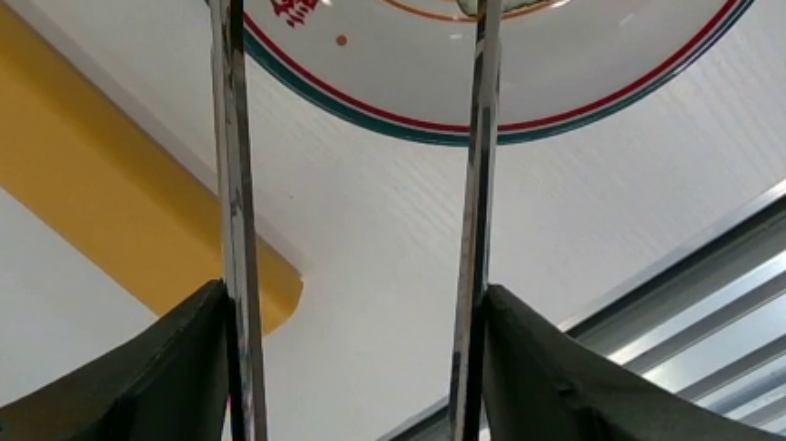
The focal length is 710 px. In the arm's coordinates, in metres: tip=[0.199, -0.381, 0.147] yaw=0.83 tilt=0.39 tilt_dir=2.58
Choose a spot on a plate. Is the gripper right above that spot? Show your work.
Plate: at (373, 42)
Where the gripper would land: (387, 111)
Gap right in the picture: about -0.006 m
Gap up in the picture: about 0.022 m
Picture right, in the arm's axes = (cos(yaw), sin(yaw)) = (cos(0.83), sin(0.83)) = (0.675, 0.738)
Picture up, in the arm's axes = (-sin(yaw), cos(yaw)) = (-0.738, 0.675)
Move = gap right * picture right + gap up * picture up = -0.006 * (0.675, 0.738) + 0.022 * (-0.738, 0.675) = (-0.020, 0.010) m
New position = tip + move = (0.199, -0.381) + (-0.020, 0.010) = (0.179, -0.371) m
Distance to move = sqrt((-0.020)^2 + 0.010^2) = 0.022 m
Lined up (within 0.02 m)? 0.022 >= 0.02, so no
